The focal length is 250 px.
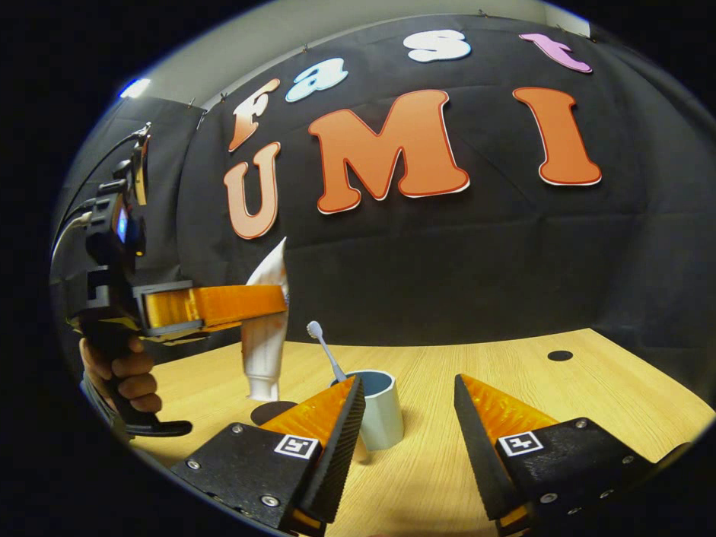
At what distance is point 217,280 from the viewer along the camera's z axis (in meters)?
0.835

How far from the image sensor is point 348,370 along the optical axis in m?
0.462

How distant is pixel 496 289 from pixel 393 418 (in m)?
0.390

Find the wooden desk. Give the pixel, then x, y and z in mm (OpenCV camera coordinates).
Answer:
(523, 389), at (228, 200, 248)

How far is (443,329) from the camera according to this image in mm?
532

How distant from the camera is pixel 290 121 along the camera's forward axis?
0.602 m

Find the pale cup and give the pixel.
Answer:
(377,411)

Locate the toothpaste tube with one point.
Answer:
[265,347]

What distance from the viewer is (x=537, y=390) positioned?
0.758 ft

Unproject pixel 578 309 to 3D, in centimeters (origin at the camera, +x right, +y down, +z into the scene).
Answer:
(48.6, 10.3, 37.2)

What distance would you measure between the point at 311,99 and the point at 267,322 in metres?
0.757

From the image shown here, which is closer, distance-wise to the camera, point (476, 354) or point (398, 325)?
point (476, 354)

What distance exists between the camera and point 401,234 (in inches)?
20.85

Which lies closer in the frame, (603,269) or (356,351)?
(603,269)

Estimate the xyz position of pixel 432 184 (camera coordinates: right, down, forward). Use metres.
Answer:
(0.150, -0.203, 0.470)

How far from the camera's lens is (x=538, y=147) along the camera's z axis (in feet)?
1.131

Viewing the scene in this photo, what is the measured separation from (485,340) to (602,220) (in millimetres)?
424

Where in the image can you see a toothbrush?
(325, 351)

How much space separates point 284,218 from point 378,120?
1.275ft

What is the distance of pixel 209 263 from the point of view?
828 mm

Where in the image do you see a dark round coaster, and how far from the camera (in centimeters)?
(270, 411), 31.2 centimeters
